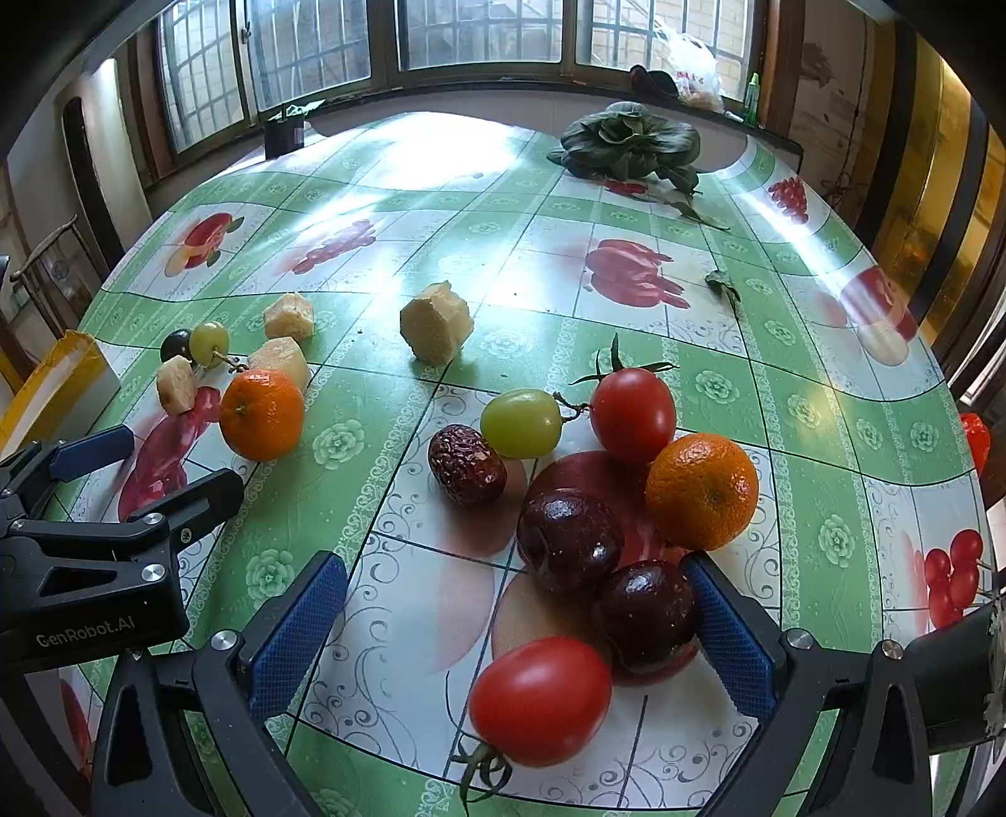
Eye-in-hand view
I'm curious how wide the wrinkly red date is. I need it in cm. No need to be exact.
~2 centimetres
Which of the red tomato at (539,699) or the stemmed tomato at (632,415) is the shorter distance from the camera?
the red tomato
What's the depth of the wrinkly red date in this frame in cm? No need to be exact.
~12 centimetres
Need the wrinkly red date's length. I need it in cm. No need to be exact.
~3 centimetres
